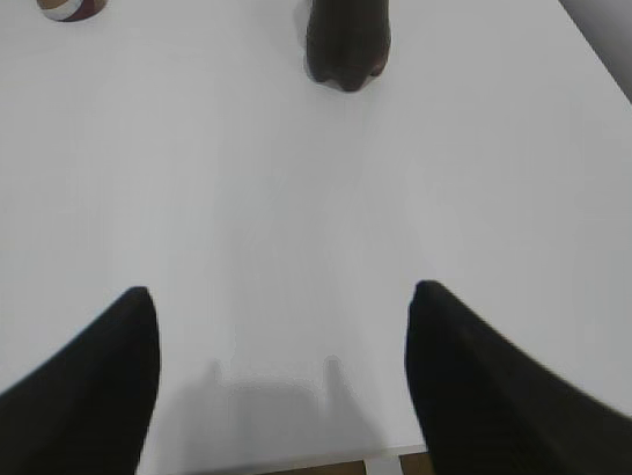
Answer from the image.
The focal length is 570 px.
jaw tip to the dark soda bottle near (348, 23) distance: 0.282 metres
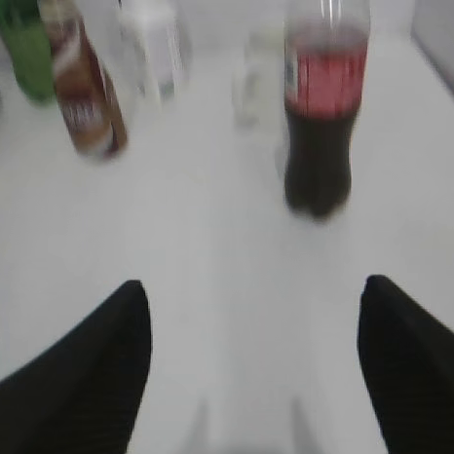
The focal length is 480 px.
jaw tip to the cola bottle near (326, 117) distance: 0.240 metres
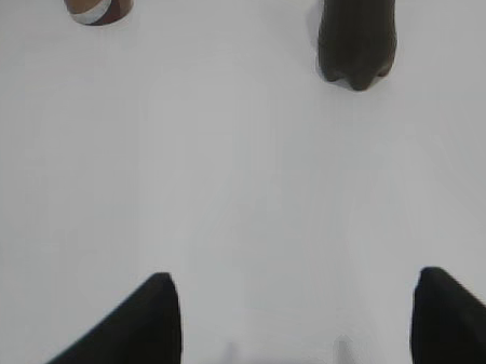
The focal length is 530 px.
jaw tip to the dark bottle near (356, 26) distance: 0.281 metres
